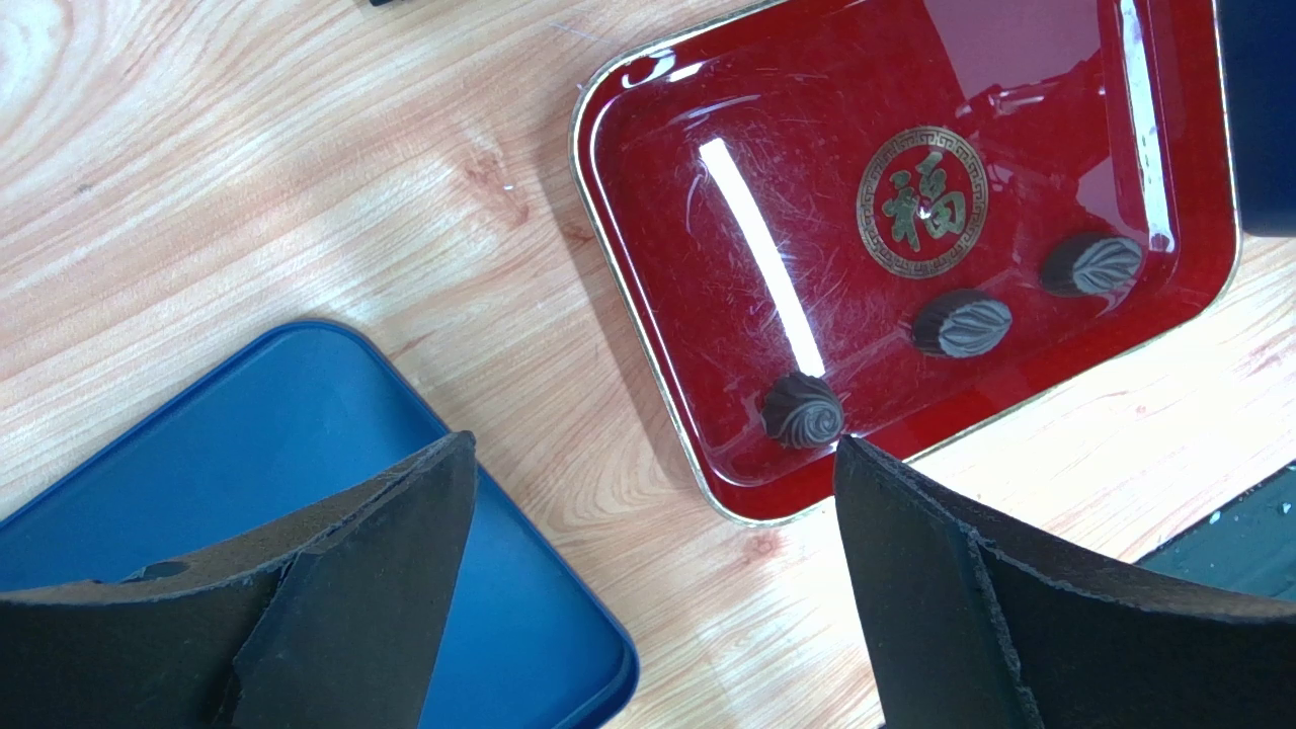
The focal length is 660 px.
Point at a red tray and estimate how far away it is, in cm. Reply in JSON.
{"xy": [749, 128], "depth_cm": 22.6}
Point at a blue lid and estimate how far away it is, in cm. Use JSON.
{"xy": [304, 416], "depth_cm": 21.5}
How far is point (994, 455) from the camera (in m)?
0.28
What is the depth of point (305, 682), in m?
0.08
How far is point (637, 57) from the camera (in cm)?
19.3
